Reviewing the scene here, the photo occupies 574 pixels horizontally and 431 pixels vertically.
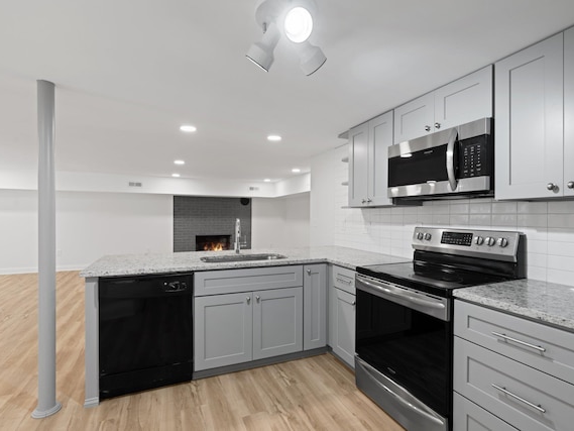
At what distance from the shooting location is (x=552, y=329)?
4.05 ft

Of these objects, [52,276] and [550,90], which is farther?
[52,276]

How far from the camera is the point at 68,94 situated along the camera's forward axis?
2.36 meters

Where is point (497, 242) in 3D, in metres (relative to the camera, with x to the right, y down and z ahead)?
(1.36, 0.18, 1.97)

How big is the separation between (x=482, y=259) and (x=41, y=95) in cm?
321

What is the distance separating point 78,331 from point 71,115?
2.31 m

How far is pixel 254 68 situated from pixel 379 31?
0.78 m

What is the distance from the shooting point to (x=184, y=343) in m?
2.34

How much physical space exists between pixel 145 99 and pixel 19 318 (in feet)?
11.2

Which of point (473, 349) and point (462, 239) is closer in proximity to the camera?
point (473, 349)

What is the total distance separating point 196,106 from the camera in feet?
8.60

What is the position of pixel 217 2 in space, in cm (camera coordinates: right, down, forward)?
(-30, -93, 133)

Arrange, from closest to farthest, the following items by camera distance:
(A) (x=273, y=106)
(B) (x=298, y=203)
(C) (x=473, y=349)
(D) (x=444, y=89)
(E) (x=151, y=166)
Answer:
1. (C) (x=473, y=349)
2. (D) (x=444, y=89)
3. (A) (x=273, y=106)
4. (E) (x=151, y=166)
5. (B) (x=298, y=203)

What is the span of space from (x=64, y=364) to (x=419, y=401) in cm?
286

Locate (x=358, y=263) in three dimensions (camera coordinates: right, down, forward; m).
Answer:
(0.59, 0.40, 2.50)

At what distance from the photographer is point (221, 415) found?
79.1 inches

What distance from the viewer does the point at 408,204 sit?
8.92ft

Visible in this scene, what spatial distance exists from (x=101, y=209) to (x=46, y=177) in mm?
5710

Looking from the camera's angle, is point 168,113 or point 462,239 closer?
point 462,239

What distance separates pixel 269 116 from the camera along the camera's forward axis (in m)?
2.88

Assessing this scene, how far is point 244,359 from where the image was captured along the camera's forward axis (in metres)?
2.53

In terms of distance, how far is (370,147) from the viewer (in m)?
2.89

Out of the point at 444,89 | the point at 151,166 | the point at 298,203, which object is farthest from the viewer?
the point at 298,203
